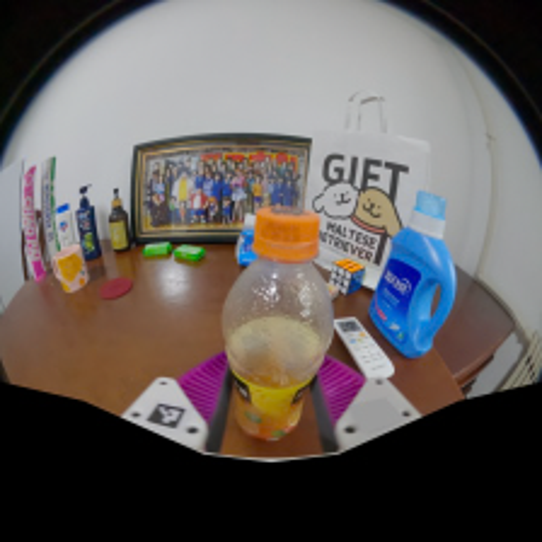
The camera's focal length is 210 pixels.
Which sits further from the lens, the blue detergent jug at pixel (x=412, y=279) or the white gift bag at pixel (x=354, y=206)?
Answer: the white gift bag
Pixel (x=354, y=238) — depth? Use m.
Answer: 0.455m
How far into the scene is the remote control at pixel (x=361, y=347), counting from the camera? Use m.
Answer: 0.270m
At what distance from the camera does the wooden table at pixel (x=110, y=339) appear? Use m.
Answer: 0.249m
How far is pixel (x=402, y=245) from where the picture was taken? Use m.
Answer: 0.272m
